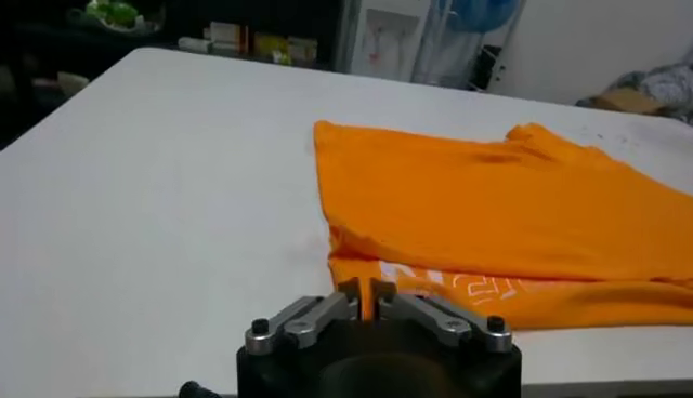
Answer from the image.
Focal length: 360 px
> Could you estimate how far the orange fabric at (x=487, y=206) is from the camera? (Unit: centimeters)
About 40.9 cm
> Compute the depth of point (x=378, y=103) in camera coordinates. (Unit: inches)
About 23.9 in
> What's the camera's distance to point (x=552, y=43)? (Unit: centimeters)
About 202.9 cm
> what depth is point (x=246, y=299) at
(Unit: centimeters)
About 26.1 cm
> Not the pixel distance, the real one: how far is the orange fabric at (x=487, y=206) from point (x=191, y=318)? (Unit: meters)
About 0.325 m
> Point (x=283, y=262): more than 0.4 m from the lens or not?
No
